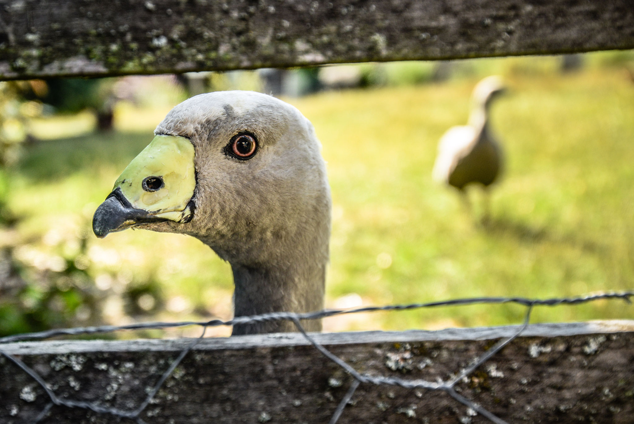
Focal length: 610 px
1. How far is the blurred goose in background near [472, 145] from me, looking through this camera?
256.0 centimetres
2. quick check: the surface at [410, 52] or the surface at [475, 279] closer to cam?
the surface at [410, 52]
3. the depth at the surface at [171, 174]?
66.6 centimetres
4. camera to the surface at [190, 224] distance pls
69.4 centimetres
